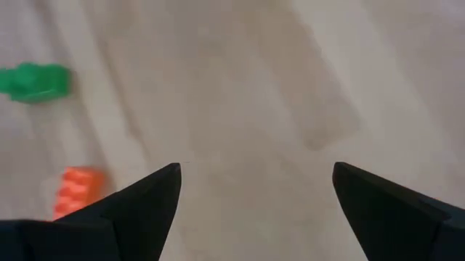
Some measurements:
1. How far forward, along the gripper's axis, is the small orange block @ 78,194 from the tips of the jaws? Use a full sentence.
In the gripper's forward direction, the gap from the tips to the small orange block @ 78,194 measures 0.090 m.
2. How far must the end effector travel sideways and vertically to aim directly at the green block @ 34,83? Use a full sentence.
Relative to where the gripper currently aims, the green block @ 34,83 lies 0.209 m left and 0.020 m up.
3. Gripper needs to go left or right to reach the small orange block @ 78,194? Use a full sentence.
From the hand's current position, the small orange block @ 78,194 is to the left.
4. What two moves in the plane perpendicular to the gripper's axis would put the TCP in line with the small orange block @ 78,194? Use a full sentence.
Aligning the claw with the small orange block @ 78,194 in the end effector's frame takes 0.158 m left and 0.077 m down.
